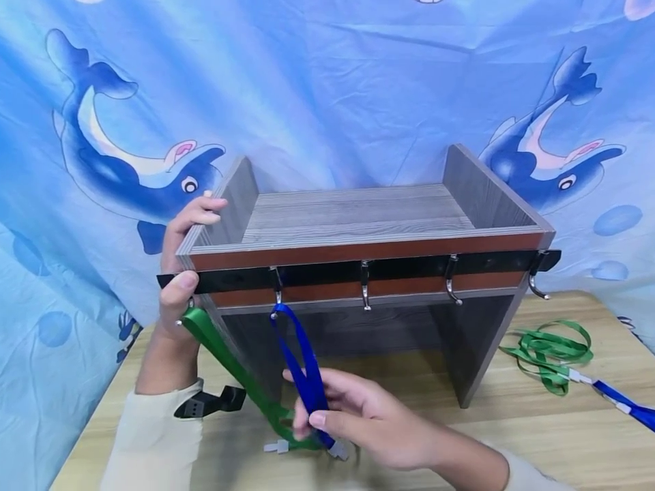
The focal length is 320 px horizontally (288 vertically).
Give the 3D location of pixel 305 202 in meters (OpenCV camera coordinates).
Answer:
(-0.033, -0.073, 0.492)

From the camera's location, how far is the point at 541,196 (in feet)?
1.691

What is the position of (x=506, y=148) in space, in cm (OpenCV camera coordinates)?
(27.4, -16.5, 46.5)

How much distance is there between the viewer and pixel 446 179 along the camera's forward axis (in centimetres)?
48.9

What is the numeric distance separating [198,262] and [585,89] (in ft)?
1.744

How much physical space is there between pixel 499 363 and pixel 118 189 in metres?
0.710

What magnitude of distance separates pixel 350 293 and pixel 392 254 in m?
0.071

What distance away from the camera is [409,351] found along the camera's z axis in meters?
0.599

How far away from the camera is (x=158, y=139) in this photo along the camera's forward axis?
0.456 metres

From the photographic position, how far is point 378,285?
0.345 m

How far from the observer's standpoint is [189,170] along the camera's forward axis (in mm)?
496

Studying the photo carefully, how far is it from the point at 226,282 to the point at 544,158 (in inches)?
19.85

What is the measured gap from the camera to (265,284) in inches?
11.35

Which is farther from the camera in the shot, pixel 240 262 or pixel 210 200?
pixel 210 200

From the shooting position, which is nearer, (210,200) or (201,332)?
(201,332)

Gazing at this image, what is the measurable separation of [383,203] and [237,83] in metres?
0.260

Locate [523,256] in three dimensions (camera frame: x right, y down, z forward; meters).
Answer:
(0.197, 0.013, 0.305)

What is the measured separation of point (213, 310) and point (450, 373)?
0.443 metres

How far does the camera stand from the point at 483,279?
43.0cm

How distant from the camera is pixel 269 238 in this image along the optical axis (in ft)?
1.331
